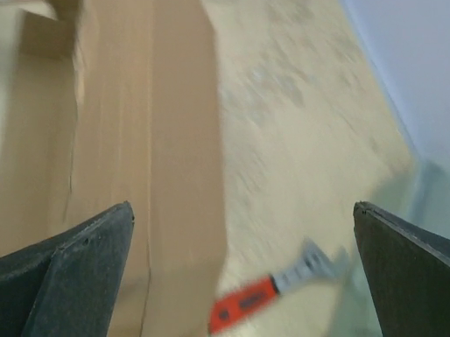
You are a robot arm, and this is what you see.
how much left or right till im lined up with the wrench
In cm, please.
Left by 0.5 centimeters
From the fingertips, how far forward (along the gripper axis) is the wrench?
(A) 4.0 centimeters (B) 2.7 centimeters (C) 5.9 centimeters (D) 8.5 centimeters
D
